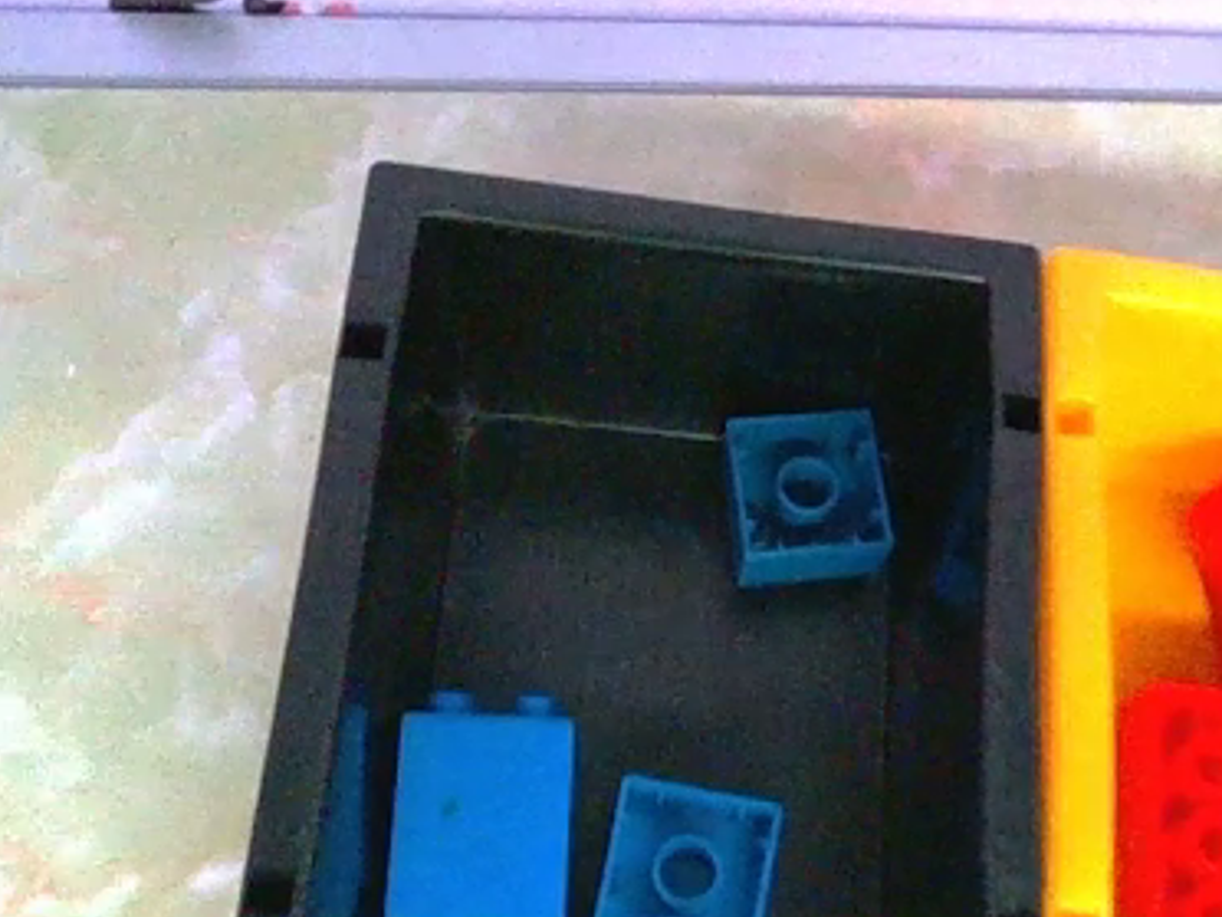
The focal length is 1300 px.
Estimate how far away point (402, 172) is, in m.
0.220
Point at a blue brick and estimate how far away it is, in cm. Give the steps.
Pixel: (809, 478)
Edge pixels: (803, 416), (816, 580)
Span in pixels = √((816 − 803)² + (580 − 416)²) = 165 px
True span ≈ 3.5 cm
Depth = focal length × true span ÷ span in pixels = 1300 × 3.5 ÷ 165 = 27.6 cm
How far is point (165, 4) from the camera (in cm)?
32.7
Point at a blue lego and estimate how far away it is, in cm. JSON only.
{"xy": [691, 852], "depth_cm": 25.3}
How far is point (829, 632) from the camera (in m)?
0.289
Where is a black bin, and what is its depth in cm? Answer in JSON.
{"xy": [553, 346], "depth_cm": 25.9}
